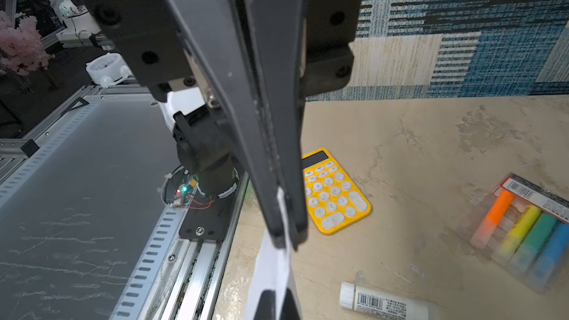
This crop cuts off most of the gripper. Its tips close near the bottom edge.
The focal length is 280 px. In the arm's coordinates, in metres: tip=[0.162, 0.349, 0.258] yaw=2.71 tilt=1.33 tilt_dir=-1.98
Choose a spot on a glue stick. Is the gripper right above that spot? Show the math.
Glue stick: at (410, 312)
Going straight down, the gripper lands at: (272, 309)
Gap right in the image ~ 0.125 m
Gap up in the image ~ 0.074 m
Image right, in the arm's axes = (cos(yaw), sin(yaw)) = (cos(2.71), sin(2.71)) = (-0.908, 0.418)
Image up, in the arm's axes = (-sin(yaw), cos(yaw)) = (-0.418, -0.908)
Move = gap right * image right + gap up * image up = 0.125 * (-0.908, 0.418) + 0.074 * (-0.418, -0.908) = (-0.144, -0.015) m
Goal = tip + move = (0.162, 0.349) + (-0.144, -0.015) = (0.018, 0.334) m
Distance to move = sqrt((-0.144)**2 + (-0.015)**2) = 0.145 m
Lined up (within 0.02 m)? 0.145 >= 0.02, so no
